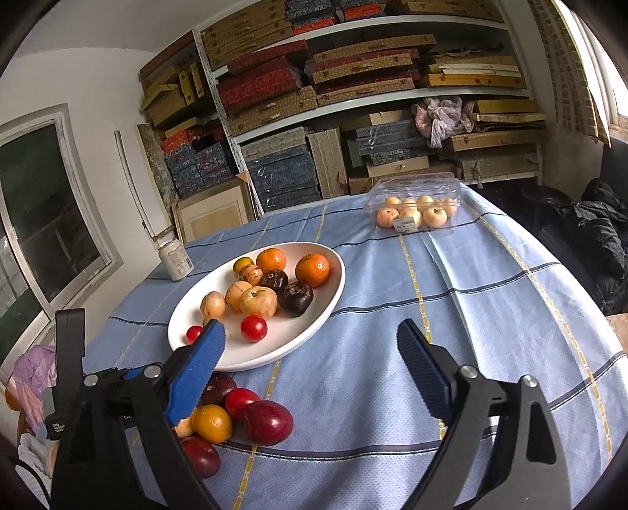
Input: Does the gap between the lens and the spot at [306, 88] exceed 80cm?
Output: yep
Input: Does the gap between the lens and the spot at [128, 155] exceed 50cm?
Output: yep
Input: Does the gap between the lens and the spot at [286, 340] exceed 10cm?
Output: yep
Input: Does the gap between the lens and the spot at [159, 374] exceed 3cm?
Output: yep
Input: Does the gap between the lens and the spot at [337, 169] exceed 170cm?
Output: nope
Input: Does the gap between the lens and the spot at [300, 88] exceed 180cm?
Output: nope
